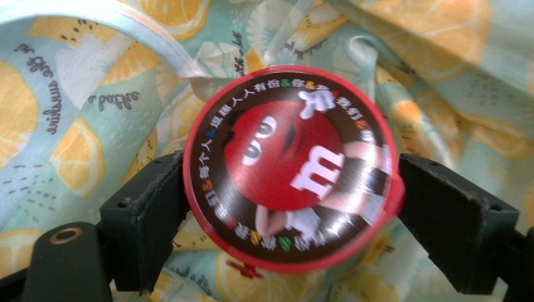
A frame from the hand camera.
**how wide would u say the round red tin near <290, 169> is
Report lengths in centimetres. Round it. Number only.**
6

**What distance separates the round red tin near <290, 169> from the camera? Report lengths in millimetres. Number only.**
78

